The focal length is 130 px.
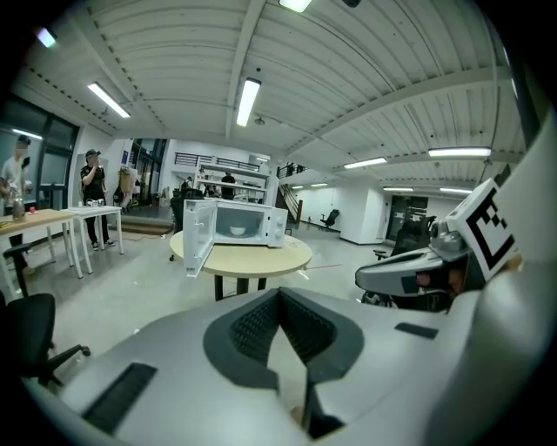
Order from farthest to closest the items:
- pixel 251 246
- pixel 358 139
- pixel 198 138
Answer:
pixel 198 138, pixel 358 139, pixel 251 246

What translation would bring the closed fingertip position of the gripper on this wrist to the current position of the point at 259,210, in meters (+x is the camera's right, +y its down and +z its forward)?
(-0.117, -0.124, 0.681)

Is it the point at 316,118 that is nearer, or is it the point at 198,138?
the point at 316,118

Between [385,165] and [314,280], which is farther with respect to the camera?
[385,165]

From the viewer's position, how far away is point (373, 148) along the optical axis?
267.1 cm

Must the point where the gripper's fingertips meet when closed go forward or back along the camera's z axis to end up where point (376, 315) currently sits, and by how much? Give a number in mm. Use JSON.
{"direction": "back", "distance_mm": 60}

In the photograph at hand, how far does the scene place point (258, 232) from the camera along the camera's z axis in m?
0.884

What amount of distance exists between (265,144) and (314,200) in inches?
122.29

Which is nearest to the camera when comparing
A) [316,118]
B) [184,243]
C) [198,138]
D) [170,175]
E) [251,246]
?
[184,243]

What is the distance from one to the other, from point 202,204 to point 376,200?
6185 mm

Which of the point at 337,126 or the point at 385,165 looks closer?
the point at 337,126

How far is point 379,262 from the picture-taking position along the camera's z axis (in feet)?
0.480

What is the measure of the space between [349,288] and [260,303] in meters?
2.183

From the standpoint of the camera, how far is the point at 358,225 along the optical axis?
4.824 meters

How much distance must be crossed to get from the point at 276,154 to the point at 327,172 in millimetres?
2146

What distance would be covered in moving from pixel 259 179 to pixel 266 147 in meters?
1.012

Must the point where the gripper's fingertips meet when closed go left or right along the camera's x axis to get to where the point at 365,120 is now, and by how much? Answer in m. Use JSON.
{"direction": "right", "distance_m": 1.618}

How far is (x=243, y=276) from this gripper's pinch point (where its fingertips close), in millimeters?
440

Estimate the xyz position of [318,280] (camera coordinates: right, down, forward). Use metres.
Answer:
(0.647, 0.914, 1.932)

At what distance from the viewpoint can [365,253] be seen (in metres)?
3.779

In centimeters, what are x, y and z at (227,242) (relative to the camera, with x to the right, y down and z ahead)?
(-29.8, 12.3, 75.3)

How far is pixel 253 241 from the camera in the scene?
0.813 meters

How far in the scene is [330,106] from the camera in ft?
5.881

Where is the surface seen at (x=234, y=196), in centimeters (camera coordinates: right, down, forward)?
(-122.5, -72.6, 360.9)

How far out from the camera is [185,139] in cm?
292.8

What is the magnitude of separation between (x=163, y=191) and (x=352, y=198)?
314.35 inches

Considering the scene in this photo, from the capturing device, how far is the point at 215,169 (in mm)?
3226
